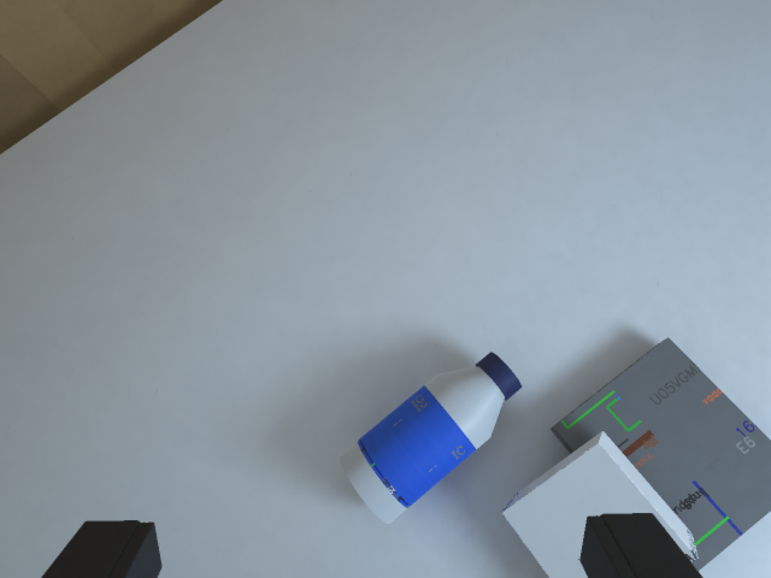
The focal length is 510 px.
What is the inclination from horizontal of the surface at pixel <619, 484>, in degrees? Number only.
22
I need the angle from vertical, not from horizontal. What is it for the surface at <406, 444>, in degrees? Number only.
87
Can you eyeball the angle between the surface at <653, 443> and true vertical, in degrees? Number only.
90
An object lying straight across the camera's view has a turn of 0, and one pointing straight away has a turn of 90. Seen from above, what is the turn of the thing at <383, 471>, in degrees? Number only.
38
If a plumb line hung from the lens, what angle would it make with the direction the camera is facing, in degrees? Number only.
21
